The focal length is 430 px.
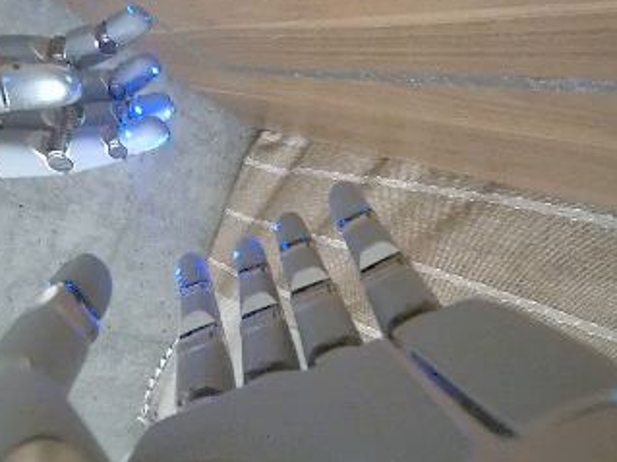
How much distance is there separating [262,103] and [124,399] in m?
0.684

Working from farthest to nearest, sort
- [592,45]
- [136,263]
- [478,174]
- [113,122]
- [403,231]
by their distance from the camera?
[136,263] → [403,231] → [478,174] → [592,45] → [113,122]

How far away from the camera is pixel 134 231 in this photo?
835 millimetres

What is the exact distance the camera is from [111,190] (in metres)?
0.778

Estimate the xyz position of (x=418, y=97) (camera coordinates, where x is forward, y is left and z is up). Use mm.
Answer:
(449, -101, 116)

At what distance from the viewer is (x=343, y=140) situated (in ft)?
2.432

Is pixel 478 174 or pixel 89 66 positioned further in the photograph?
pixel 478 174

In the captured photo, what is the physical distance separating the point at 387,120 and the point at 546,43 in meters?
0.261

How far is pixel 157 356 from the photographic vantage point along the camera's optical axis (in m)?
0.973

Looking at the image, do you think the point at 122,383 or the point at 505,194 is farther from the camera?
the point at 122,383

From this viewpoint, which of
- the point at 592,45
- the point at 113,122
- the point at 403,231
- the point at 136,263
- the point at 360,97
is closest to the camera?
the point at 113,122

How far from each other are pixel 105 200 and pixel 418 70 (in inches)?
24.05

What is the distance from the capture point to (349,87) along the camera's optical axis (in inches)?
19.63

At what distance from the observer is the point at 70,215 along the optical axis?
0.736 metres

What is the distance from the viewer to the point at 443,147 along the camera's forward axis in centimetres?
56.1

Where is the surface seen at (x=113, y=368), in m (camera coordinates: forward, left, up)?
(0.892, 0.436, -0.281)

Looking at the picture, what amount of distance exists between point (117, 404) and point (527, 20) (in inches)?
38.74

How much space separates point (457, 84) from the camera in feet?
1.275

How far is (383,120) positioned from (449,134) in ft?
0.272

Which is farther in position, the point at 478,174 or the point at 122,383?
the point at 122,383

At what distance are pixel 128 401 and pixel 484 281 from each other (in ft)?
2.608

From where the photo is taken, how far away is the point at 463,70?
0.362 meters

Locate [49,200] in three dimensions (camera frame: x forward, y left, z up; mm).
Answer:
(702, 453, 51)
